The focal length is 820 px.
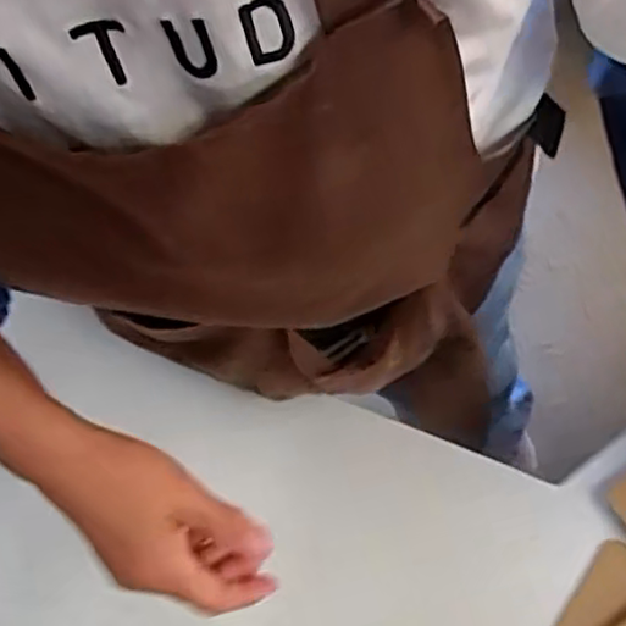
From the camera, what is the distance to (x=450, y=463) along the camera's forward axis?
61.2 centimetres

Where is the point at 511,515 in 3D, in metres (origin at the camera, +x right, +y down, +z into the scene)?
(0.147, 0.150, 0.581)

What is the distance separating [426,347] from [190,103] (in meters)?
0.318

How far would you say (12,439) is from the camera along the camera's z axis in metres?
0.429

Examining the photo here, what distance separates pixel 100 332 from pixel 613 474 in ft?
1.319

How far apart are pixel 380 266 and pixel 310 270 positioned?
0.152ft

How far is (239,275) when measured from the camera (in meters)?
0.324

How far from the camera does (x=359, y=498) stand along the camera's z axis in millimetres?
625

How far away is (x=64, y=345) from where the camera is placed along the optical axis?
64.5cm

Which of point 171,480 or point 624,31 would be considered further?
point 171,480

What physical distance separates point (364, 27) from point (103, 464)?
27.4 cm

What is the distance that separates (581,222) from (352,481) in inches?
31.11

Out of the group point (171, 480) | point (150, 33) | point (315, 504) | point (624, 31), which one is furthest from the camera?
point (315, 504)

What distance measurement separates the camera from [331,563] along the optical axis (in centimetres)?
61.0

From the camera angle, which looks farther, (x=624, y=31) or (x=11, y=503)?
(x=11, y=503)

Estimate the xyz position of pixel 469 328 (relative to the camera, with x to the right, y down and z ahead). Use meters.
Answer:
(0.108, 0.011, 0.559)

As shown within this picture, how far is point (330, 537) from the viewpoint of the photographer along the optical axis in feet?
2.027

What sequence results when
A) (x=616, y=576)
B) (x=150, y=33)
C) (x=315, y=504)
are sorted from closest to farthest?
(x=150, y=33) < (x=616, y=576) < (x=315, y=504)

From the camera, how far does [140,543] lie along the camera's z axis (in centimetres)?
42.5

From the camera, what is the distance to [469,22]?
9.90 inches

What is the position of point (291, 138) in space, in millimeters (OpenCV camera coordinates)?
(-6, -54, 265)

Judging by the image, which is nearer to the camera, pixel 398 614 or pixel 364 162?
pixel 364 162

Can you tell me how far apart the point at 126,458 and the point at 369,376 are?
17.1 cm
